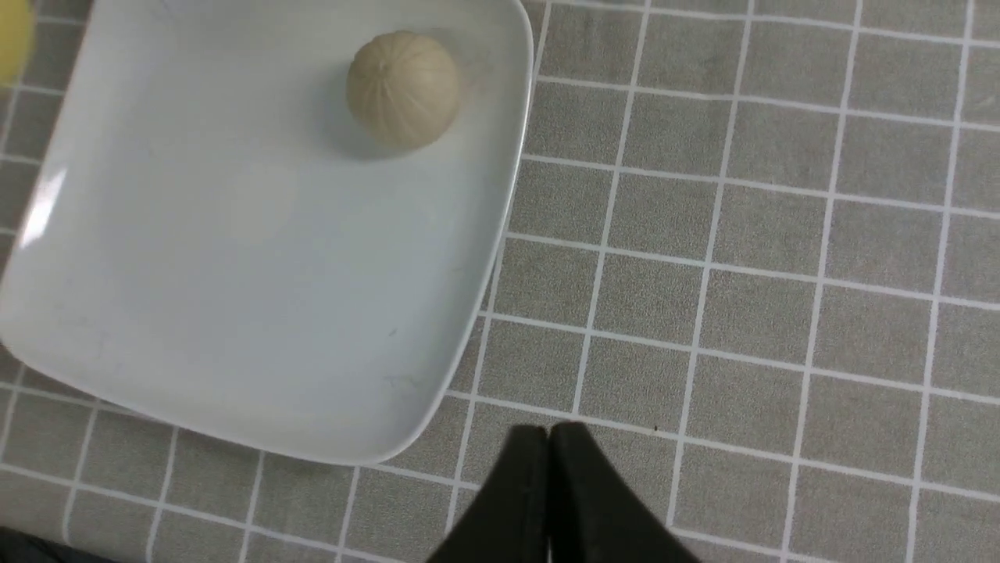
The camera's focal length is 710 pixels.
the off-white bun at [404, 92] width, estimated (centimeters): 5
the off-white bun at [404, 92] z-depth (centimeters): 32
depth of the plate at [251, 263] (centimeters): 36
